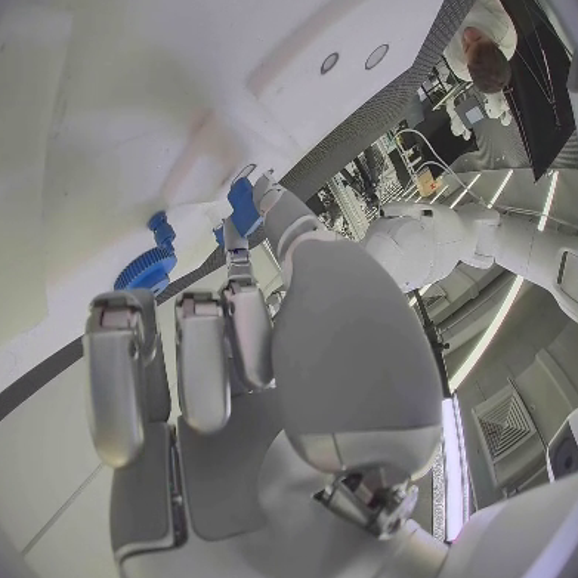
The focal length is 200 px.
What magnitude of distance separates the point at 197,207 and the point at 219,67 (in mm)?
103

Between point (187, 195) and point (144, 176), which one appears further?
point (187, 195)

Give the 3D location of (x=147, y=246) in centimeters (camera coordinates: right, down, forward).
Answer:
(-11.0, -2.5, 12.9)

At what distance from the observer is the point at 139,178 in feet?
0.237

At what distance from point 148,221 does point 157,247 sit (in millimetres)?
43

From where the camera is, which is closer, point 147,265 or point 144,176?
point 144,176

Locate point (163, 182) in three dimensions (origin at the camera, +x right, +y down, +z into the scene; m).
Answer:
(-0.068, -0.045, 0.089)

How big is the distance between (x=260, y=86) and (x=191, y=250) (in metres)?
0.185

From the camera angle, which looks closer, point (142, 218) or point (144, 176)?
point (144, 176)

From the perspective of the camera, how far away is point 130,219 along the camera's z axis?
0.090 meters

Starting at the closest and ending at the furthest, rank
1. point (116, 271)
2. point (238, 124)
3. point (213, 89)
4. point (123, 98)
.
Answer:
point (123, 98)
point (213, 89)
point (238, 124)
point (116, 271)

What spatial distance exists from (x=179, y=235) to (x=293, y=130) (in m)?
0.124

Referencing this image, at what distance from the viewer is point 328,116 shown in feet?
0.509

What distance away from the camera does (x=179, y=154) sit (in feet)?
0.266

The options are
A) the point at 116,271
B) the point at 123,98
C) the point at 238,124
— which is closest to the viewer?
the point at 123,98

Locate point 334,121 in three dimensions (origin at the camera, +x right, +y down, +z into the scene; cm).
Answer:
(4.9, -13.7, 17.5)

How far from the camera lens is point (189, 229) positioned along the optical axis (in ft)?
0.558

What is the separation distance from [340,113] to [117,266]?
22.4 centimetres

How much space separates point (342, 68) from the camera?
9.6 centimetres

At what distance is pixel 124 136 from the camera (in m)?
0.050

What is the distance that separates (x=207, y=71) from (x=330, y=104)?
119 millimetres

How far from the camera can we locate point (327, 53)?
78mm

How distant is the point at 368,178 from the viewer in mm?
674
